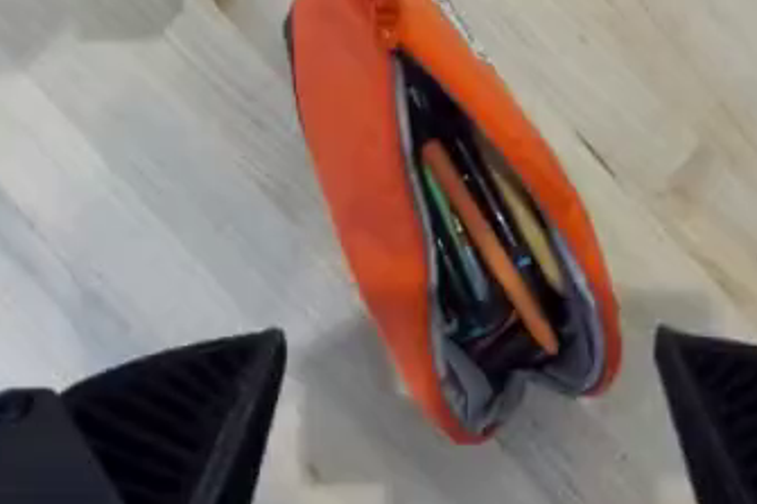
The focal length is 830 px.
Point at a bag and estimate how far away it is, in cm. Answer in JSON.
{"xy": [462, 222], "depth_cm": 37.7}
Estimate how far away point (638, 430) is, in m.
0.417
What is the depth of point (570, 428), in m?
0.415
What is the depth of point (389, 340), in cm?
34.6
